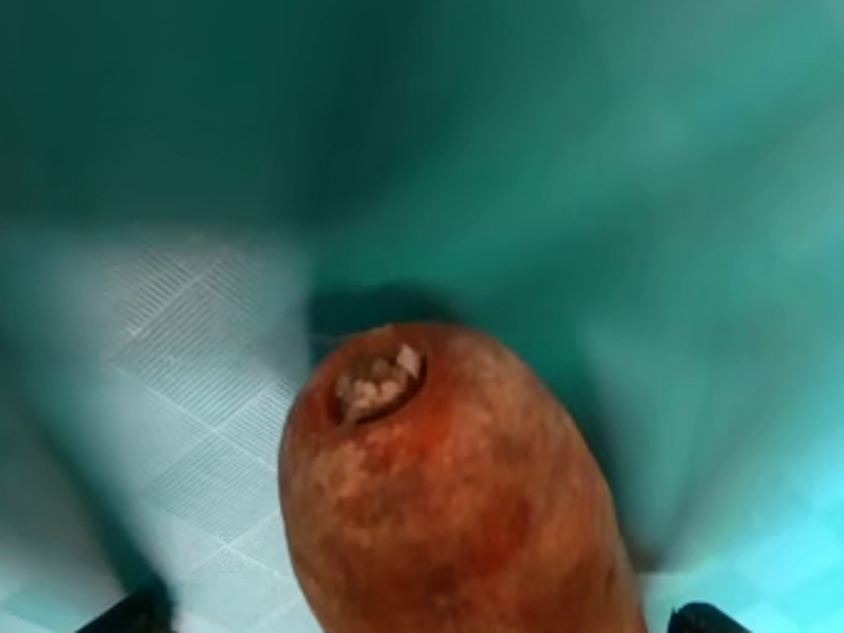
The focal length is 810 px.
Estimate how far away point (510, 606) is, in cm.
6.9
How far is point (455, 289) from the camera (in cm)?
7.3
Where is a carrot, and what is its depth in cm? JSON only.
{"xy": [457, 557], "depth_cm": 6.6}
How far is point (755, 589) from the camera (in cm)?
10.7
